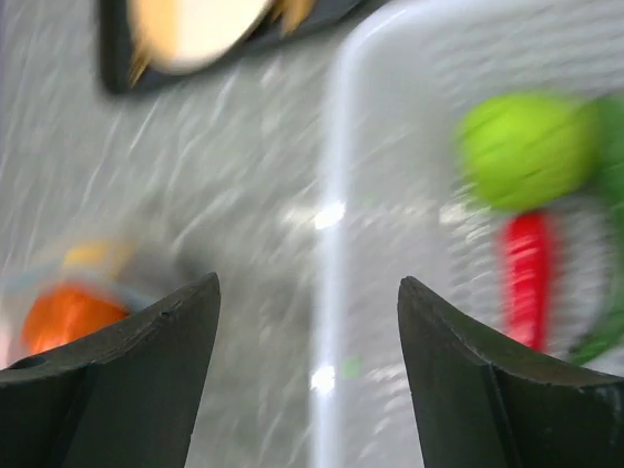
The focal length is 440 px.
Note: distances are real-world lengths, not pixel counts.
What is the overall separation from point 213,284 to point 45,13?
2.115 ft

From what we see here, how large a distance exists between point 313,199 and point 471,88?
15.3 centimetres

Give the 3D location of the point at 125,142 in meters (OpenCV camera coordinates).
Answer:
(-0.210, -0.103, 0.493)

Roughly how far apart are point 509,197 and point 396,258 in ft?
0.244

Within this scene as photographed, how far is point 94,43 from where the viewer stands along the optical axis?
0.533 m

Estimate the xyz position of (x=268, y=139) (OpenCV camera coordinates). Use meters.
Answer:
(-0.038, -0.084, 0.388)

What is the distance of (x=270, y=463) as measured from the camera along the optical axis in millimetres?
372

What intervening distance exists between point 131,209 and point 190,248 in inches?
4.01

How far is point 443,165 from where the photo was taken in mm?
297

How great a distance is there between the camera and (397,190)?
0.265 m

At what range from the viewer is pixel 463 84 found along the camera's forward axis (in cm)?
25.3

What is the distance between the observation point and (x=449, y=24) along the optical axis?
0.210m

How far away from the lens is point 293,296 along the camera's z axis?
1.208ft

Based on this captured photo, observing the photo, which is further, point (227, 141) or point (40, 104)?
point (40, 104)

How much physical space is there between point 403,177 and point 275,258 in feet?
0.497

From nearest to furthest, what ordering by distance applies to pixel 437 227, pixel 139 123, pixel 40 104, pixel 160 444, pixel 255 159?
pixel 160 444, pixel 437 227, pixel 255 159, pixel 139 123, pixel 40 104

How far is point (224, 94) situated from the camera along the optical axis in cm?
41.8

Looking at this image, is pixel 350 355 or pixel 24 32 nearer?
pixel 350 355

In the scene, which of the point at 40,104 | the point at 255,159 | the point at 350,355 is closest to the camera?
the point at 350,355

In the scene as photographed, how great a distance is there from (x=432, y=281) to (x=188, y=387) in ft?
0.706

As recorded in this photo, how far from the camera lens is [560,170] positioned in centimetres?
21.6

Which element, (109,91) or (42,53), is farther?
(42,53)

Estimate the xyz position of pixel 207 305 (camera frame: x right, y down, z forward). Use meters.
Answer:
(-0.032, 0.022, 0.136)
